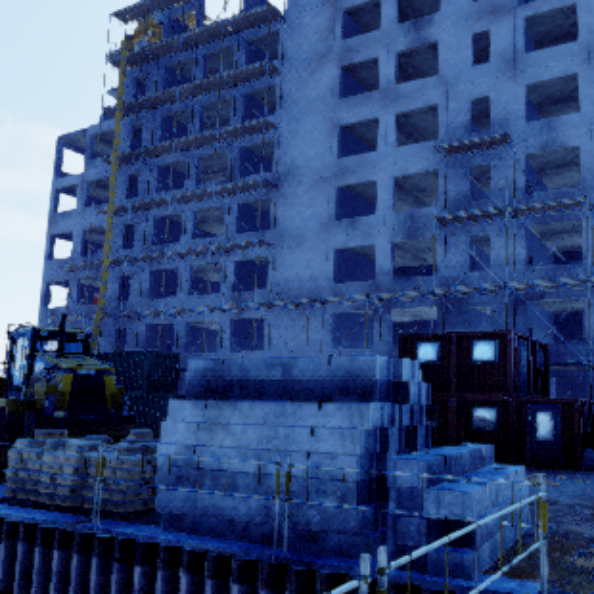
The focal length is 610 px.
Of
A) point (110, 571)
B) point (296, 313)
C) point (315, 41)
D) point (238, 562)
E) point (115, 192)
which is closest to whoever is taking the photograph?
point (238, 562)

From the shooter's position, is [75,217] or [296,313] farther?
[75,217]

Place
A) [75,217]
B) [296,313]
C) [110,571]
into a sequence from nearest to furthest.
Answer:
[110,571] → [296,313] → [75,217]

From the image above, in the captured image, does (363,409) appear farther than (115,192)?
No

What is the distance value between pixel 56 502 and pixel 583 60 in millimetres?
31150

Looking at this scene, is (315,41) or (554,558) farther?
(315,41)

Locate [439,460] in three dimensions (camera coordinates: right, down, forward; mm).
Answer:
(2058, 2352, 8461)

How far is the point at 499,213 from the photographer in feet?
102

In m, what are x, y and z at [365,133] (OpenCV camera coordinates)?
(4.77, -10.90, 41.33)

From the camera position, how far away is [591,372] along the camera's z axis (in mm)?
26240

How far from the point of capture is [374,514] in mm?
9005

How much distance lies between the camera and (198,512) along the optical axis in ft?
34.1

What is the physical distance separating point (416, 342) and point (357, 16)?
26963mm

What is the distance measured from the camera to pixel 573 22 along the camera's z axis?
3367cm

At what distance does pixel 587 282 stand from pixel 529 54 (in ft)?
44.0

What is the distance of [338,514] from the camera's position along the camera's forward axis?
8.87 m

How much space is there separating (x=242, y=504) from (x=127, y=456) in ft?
11.2

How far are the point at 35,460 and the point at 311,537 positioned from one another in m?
7.31

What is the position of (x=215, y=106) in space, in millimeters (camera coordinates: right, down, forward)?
(-5690, -14206, 48444)

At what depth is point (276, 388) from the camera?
35.1 feet

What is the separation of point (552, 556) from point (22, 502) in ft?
35.7

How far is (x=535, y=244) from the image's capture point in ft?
112

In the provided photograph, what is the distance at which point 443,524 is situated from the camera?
788 cm
